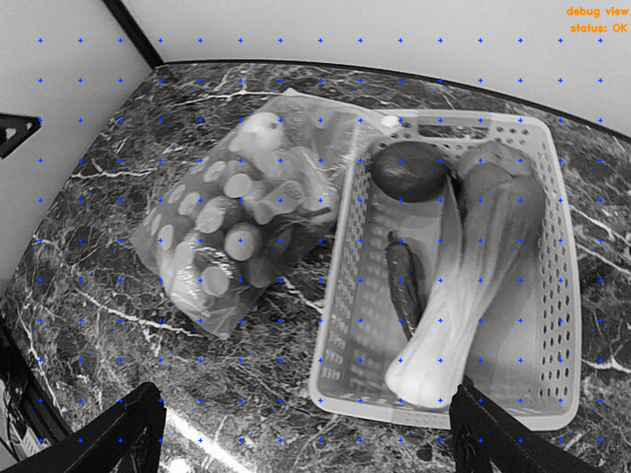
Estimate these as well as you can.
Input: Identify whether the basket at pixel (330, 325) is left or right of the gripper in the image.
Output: The side of the gripper that the basket at pixel (330, 325) is on is the right.
